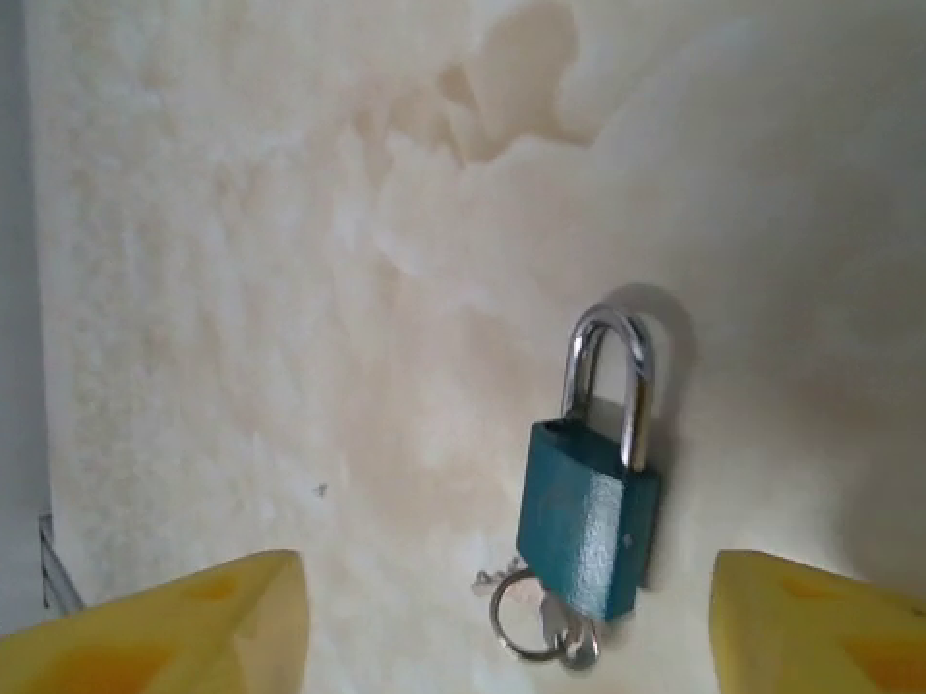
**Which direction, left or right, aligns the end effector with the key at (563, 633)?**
My answer: right.

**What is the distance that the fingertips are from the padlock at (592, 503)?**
The gap is 0.03 meters.

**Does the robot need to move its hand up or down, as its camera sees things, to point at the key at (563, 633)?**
Move the hand down.

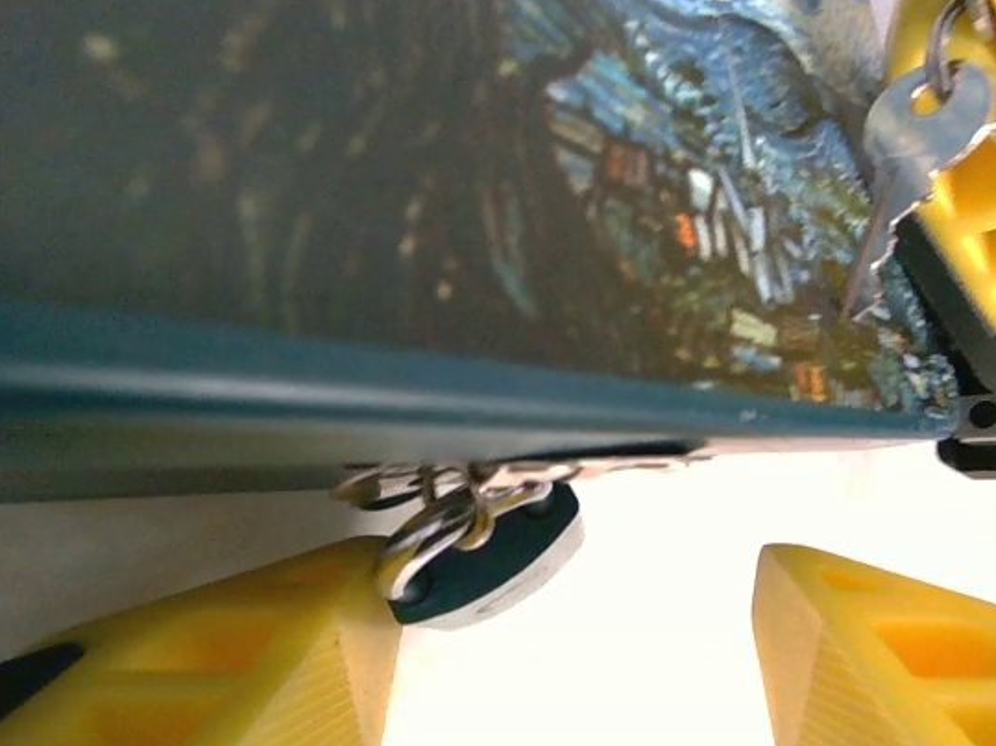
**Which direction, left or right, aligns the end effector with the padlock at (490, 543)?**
My answer: left.

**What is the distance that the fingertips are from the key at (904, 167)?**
The gap is 0.07 meters.

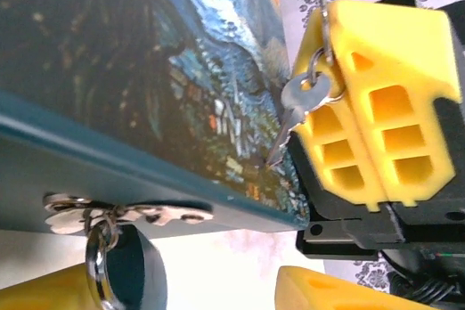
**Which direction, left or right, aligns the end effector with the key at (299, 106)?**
My answer: right.

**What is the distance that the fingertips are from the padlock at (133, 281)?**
The gap is 0.02 meters.

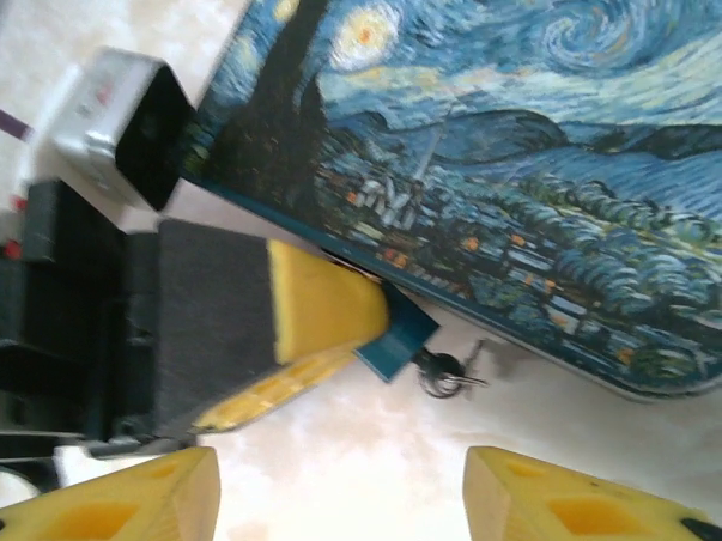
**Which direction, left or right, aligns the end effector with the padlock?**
My answer: right.

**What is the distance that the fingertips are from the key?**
The gap is 0.08 meters.

